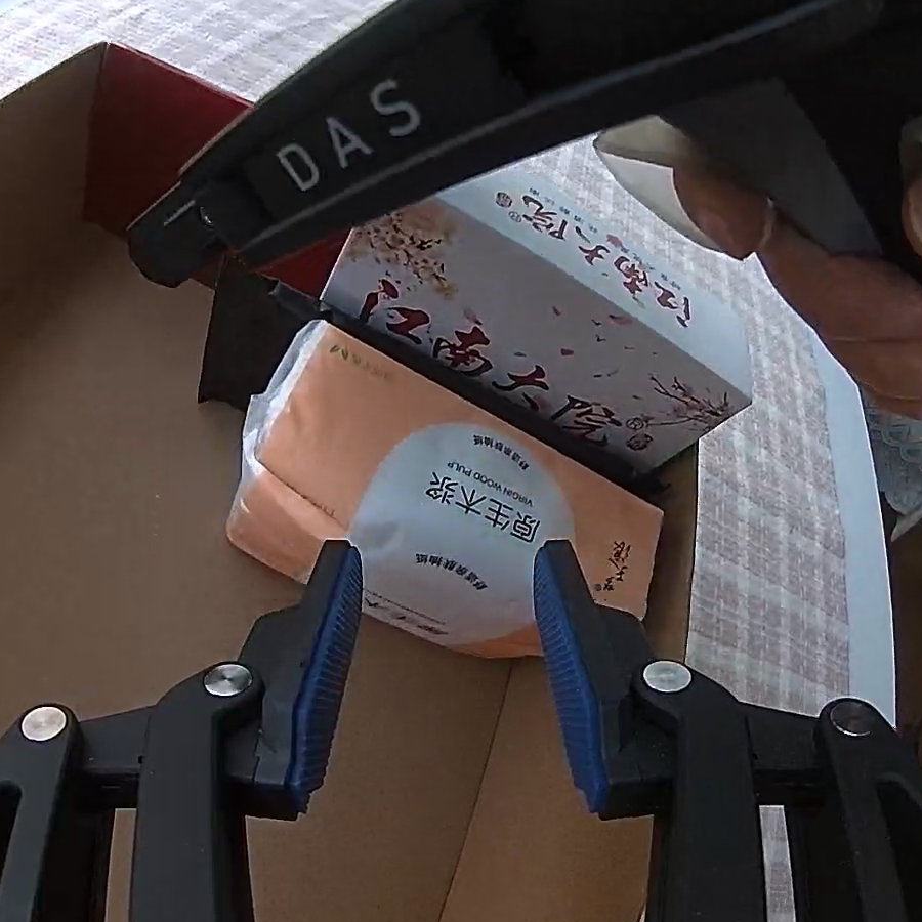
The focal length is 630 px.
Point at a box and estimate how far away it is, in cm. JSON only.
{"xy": [496, 278], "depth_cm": 17.2}
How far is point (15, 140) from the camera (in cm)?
15.9
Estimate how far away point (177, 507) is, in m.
0.203
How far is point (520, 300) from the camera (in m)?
0.176
